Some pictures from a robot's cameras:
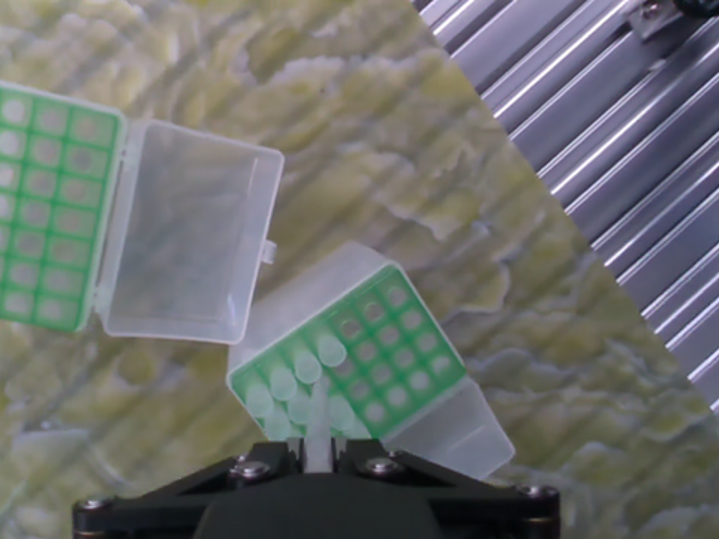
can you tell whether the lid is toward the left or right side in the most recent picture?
Left.
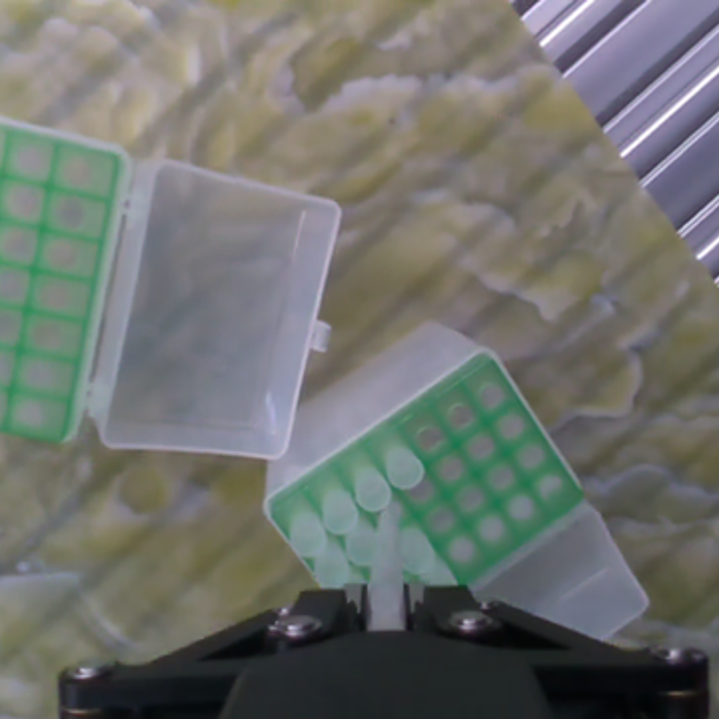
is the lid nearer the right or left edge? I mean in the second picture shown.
Left.
